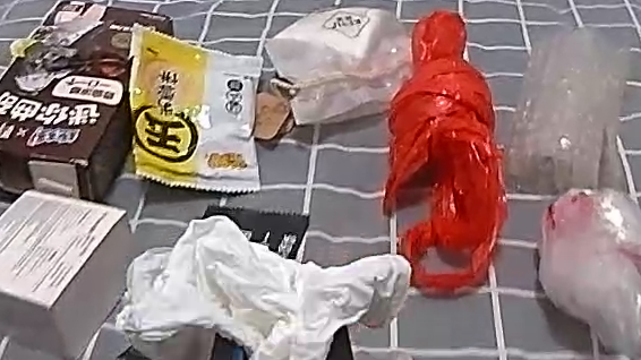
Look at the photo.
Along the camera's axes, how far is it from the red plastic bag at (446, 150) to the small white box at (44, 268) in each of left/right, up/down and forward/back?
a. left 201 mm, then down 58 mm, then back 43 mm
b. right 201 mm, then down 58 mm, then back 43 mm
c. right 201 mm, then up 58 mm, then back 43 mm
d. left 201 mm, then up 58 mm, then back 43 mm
a.
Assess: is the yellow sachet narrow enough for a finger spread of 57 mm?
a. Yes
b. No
b.
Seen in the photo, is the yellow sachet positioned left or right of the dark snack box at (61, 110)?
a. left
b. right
b.
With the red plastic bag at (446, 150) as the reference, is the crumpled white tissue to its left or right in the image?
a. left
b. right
a.
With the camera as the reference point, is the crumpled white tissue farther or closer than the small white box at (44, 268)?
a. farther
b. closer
b.
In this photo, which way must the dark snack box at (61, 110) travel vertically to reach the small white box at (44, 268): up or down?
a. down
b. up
a.
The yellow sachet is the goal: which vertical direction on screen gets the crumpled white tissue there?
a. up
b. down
a.
